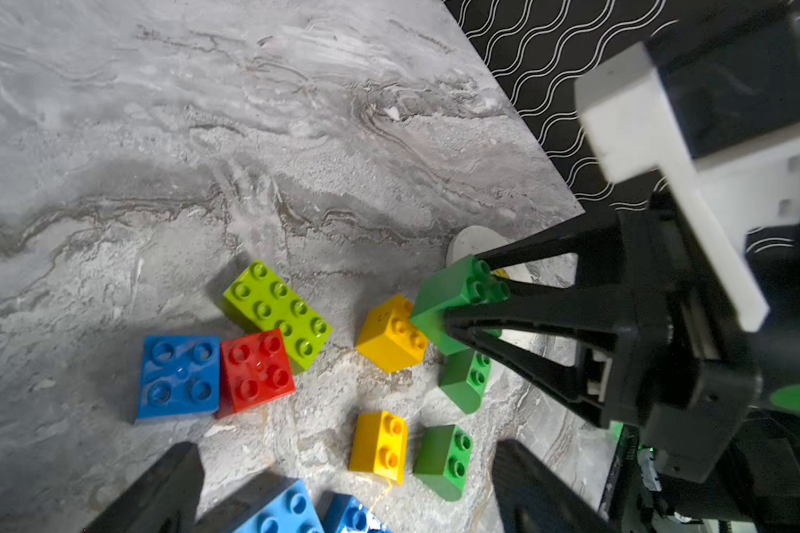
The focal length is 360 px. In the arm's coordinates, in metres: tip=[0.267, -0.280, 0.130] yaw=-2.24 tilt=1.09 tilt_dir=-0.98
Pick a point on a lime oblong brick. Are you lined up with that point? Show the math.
Lime oblong brick: pixel (268, 308)
Where the gripper would land if lowered straight down: (235, 475)
Error right in the image ≈ 0.000 m
Error up in the image ≈ 0.080 m
Image right, in the arm's axes = (cos(yaw), sin(yaw)) = (cos(-2.24), sin(-2.24)) = (-0.620, -0.784)
Image up, in the arm's axes = (-sin(yaw), cos(yaw)) = (0.784, -0.620)
Move = error right × image right + error up × image up = 0.000 × (-0.620, -0.784) + 0.080 × (0.784, -0.620) = (0.063, -0.050) m
New position = tip + move = (0.267, -0.280) + (0.063, -0.050) = (0.330, -0.330) m
Distance to move = √(0.063² + (-0.050)²) = 0.080 m
Lined up (within 0.02 m)? 0.080 ≥ 0.02, so no
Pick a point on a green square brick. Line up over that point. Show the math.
Green square brick: pixel (446, 447)
Where the gripper would land if lowered straight down: (235, 475)
Error right in the image ≈ 0.126 m
Error up in the image ≈ 0.015 m
Image right, in the arm's axes = (cos(yaw), sin(yaw)) = (cos(-2.24), sin(-2.24)) = (-0.620, -0.784)
Image up, in the arm's axes = (-sin(yaw), cos(yaw)) = (0.784, -0.620)
Move = error right × image right + error up × image up = 0.126 × (-0.620, -0.784) + 0.015 × (0.784, -0.620) = (-0.066, -0.108) m
New position = tip + move = (0.267, -0.280) + (-0.066, -0.108) = (0.201, -0.388) m
Distance to move = √((-0.066)² + (-0.108)²) = 0.127 m
Lined up to begin with (within 0.02 m)? 0.127 ≥ 0.02, so no
